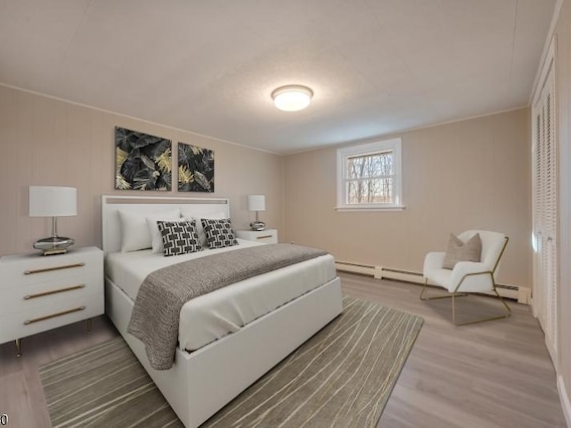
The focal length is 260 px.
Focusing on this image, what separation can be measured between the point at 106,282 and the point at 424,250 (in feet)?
13.2

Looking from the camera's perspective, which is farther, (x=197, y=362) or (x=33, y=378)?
(x=33, y=378)

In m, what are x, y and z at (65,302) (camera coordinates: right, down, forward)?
(-1.91, 0.77, 2.13)

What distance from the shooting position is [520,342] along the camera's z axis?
2.22m

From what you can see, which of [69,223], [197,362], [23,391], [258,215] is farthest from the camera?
[258,215]

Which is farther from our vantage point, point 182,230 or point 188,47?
point 182,230

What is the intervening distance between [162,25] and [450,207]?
3.77 m

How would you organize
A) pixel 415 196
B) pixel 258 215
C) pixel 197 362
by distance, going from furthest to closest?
pixel 258 215, pixel 415 196, pixel 197 362

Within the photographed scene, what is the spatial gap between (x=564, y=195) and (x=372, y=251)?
2.87 metres

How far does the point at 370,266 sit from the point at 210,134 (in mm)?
3294

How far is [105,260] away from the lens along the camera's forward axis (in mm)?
2613

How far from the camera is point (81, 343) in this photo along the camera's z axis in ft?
6.96

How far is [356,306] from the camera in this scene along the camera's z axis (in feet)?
9.64

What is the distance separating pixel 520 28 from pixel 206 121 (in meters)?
2.98

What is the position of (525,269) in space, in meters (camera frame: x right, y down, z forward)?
(2.79, 0.65, 3.10)

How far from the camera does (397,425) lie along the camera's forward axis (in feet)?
4.54

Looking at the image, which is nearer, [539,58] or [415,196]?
[539,58]

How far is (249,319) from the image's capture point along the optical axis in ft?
5.39

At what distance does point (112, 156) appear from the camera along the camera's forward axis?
2933 mm

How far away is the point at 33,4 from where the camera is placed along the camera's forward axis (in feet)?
4.51

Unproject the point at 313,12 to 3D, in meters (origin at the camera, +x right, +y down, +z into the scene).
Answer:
(0.16, -1.18, 1.50)

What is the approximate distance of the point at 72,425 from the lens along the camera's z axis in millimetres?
1311

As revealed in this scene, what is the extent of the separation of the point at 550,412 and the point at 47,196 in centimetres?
376
